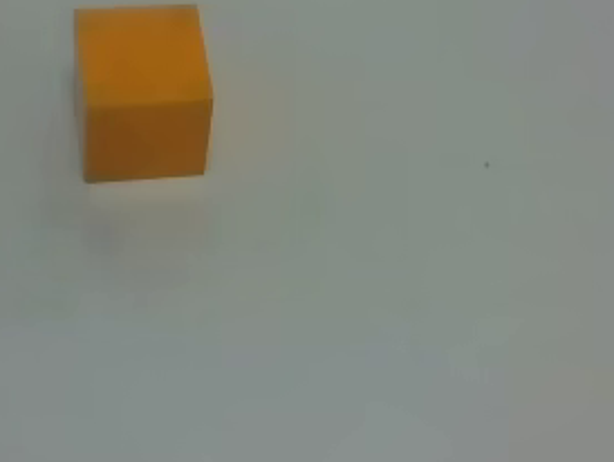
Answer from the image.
Where along the depth axis is the orange block seen at <142, 88>, counting from the camera in millimeters?
410 mm
Jaw opening for the orange block seen at <142, 88> in millimeters?
40 mm
